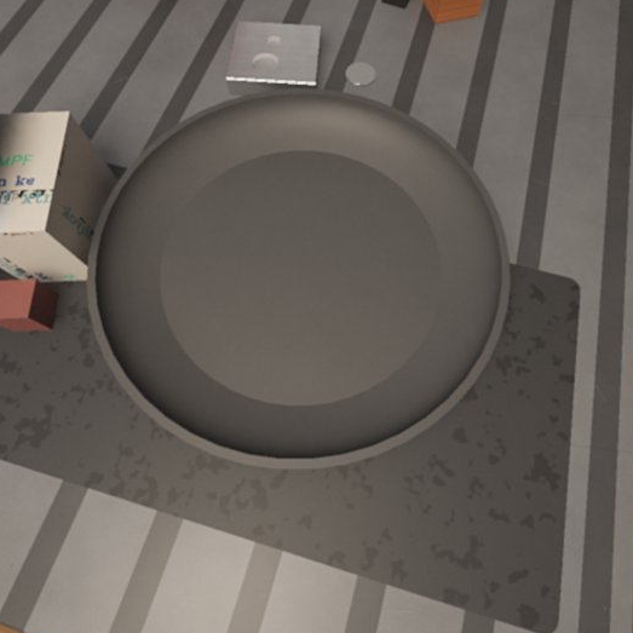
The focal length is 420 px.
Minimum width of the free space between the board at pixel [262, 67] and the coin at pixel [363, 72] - 2.2 cm
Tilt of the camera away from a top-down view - 19 degrees
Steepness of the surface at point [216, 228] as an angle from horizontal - 0 degrees
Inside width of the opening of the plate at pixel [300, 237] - 24.5 cm
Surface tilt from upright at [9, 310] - 90 degrees
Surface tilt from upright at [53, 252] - 0 degrees
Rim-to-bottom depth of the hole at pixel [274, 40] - 0.4 cm
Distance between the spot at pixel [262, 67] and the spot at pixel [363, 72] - 8.2 cm
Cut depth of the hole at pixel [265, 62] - 0.3 cm
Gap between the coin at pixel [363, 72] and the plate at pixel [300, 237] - 4.4 cm
